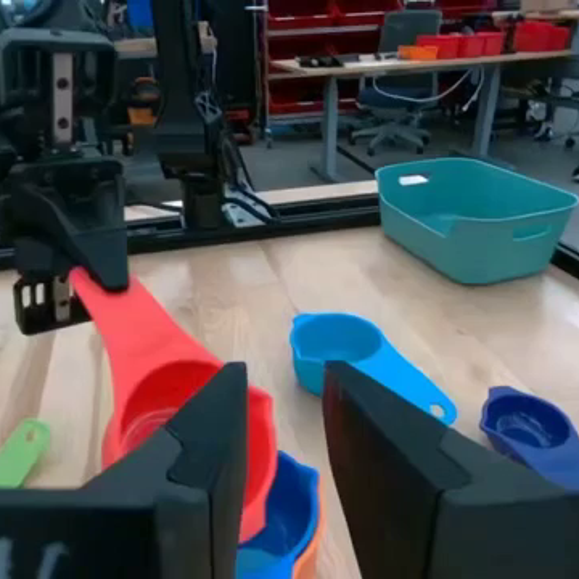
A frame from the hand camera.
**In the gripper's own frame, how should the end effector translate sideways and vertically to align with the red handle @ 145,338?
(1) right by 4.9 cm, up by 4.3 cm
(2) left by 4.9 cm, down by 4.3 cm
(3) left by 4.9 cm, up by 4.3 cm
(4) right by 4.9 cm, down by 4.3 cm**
2

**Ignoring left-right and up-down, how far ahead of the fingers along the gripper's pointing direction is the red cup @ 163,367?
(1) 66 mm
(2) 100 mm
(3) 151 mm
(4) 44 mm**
2

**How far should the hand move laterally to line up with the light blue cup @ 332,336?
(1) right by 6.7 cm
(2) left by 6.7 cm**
1

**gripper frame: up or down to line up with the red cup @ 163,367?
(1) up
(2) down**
2

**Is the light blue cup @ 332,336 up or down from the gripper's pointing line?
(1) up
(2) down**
2

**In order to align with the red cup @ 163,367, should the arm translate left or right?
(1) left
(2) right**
1

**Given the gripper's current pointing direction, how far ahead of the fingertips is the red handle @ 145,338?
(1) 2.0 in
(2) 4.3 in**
2

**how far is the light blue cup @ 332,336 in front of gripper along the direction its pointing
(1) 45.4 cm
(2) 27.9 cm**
2

